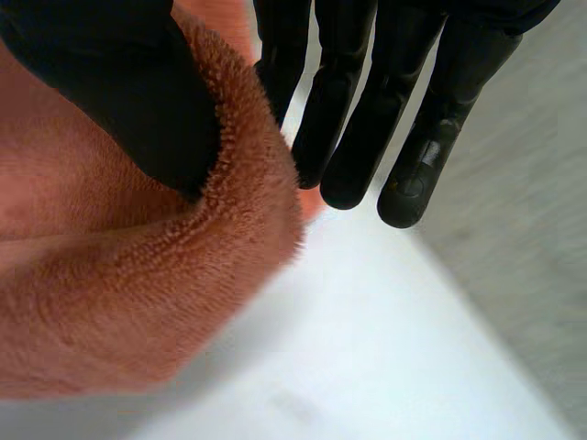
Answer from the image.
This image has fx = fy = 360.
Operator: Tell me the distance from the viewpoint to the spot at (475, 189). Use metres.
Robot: About 0.635 metres.
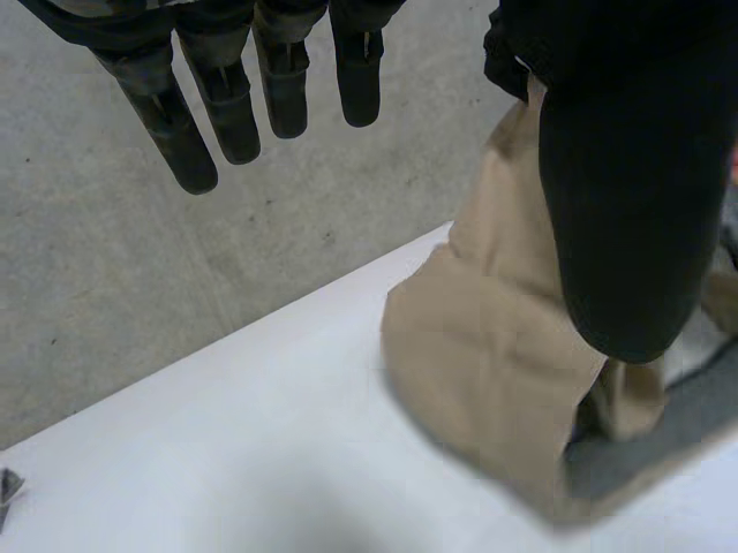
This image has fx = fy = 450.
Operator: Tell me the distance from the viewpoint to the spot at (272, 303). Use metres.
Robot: About 0.739 metres.
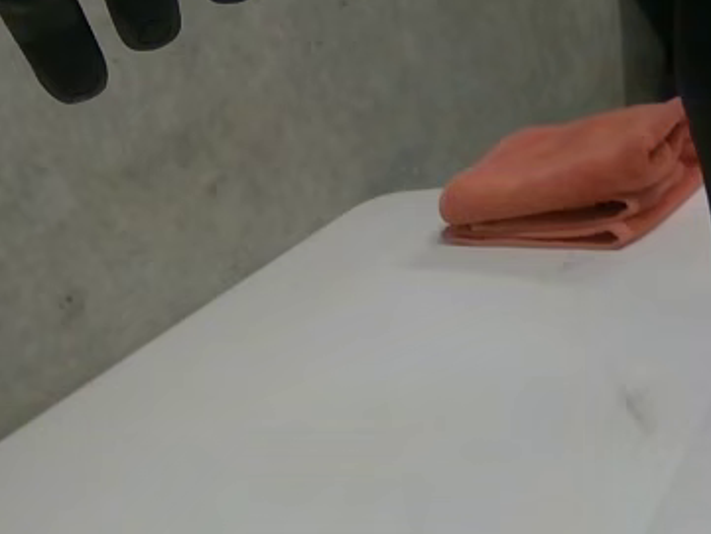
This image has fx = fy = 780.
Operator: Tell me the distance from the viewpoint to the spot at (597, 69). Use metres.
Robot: About 1.563 metres.
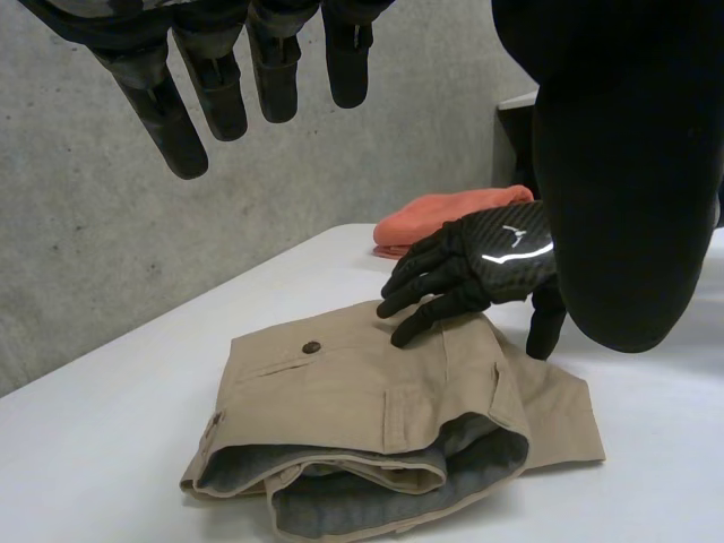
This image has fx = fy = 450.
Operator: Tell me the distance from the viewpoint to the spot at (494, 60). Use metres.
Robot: About 1.627 metres.
